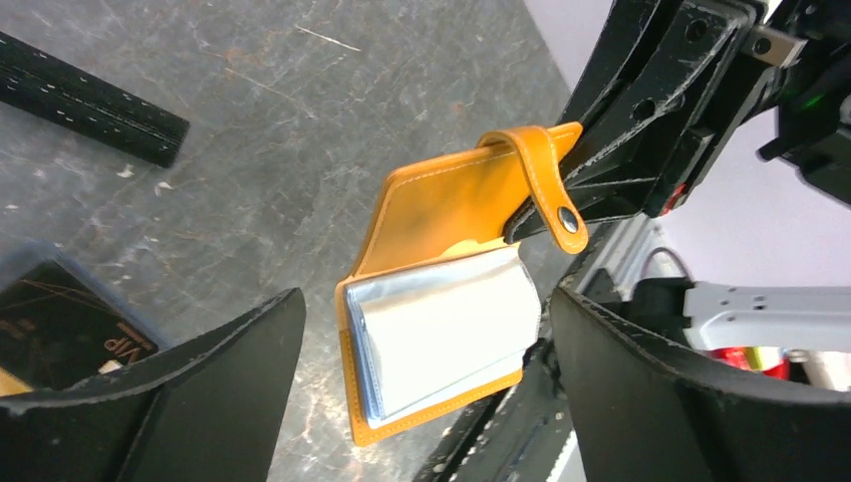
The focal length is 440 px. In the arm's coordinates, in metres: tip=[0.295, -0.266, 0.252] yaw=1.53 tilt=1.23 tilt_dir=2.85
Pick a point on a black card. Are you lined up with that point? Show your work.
Black card: at (60, 321)
Going straight down, the gripper lands at: (358, 310)
Offset right in the image ≈ -0.112 m
Offset up in the image ≈ 0.001 m
Image right, in the arm's axes = (cos(yaw), sin(yaw)) = (cos(1.53), sin(1.53)) = (0.041, 0.999)
Image up, in the arm's axes = (-sin(yaw), cos(yaw)) = (-0.999, 0.041)
Move = offset right × image right + offset up × image up = -0.112 × (0.041, 0.999) + 0.001 × (-0.999, 0.041) = (-0.006, -0.112) m
Target = tip + move = (0.295, -0.266) + (-0.006, -0.112) = (0.289, -0.378) m
Length of the move = √((-0.006)² + (-0.112)²) = 0.112 m
Lined up (within 0.02 m)? 0.112 ≥ 0.02, so no
